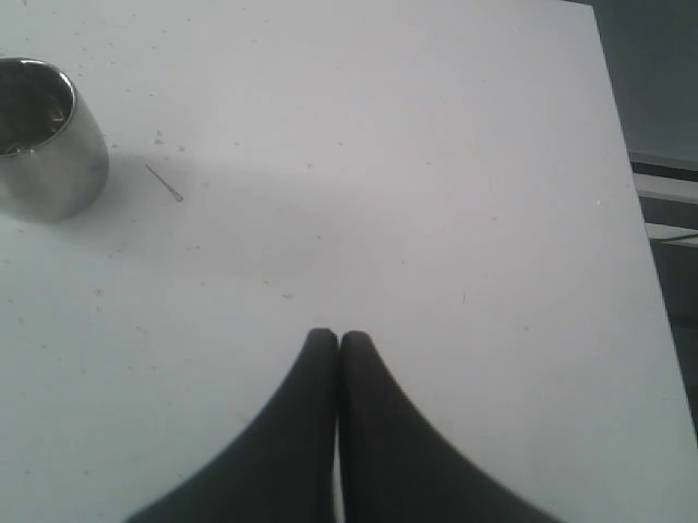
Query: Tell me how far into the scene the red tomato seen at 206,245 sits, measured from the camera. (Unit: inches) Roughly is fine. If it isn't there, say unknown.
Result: unknown
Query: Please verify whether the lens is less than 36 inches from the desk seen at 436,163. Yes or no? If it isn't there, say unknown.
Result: Yes
